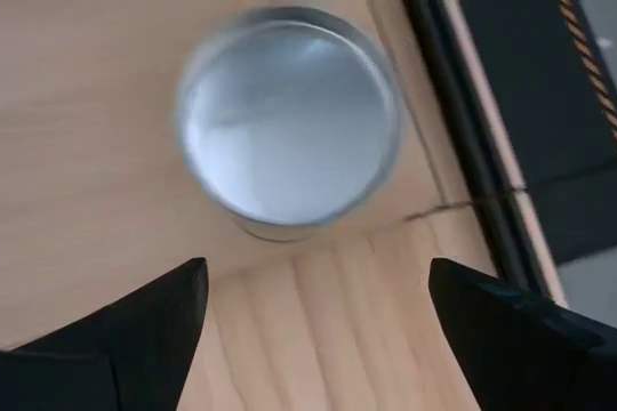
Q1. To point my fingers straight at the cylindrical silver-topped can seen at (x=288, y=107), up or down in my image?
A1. Up

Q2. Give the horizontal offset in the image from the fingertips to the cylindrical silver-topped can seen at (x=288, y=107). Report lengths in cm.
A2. 1.1cm left

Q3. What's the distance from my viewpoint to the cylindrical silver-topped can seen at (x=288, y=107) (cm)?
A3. 11.2cm

